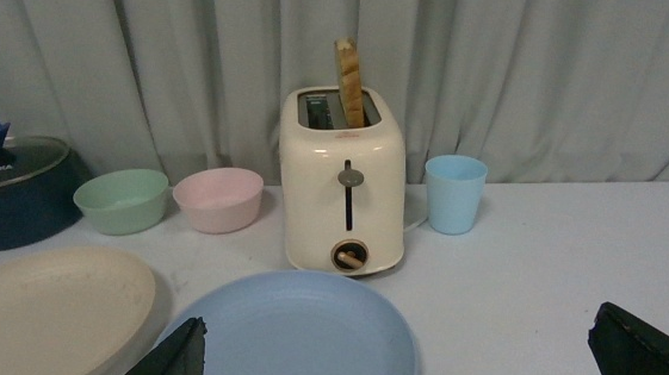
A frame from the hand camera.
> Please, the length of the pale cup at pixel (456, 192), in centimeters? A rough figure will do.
About 11 centimeters, I think.
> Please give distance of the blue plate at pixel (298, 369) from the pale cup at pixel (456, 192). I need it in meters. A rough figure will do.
Straight line: 0.29 meters.
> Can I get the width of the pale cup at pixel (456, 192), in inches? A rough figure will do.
3 inches
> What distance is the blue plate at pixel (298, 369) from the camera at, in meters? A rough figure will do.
0.42 meters from the camera.
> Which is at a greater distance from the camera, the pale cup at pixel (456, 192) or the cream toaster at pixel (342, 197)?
The pale cup is more distant.
